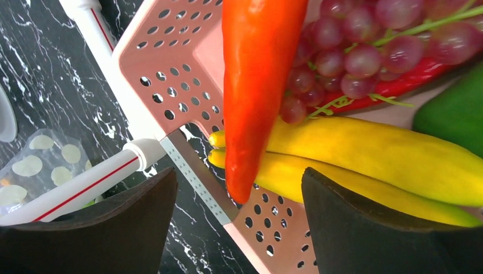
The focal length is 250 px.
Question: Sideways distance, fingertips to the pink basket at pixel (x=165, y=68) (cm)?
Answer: The arm's lateral step to align the jaws with the pink basket at pixel (x=165, y=68) is 5.8cm to the left.

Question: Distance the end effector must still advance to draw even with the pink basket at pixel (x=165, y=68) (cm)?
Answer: Moving straight along its axis, the tool tip reaches the level of the pink basket at pixel (x=165, y=68) after 8.9cm.

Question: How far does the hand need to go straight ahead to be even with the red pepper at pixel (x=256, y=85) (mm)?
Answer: Along the gripper's pointing direction, the red pepper at pixel (x=256, y=85) lies ahead of the fingertips by 20mm.

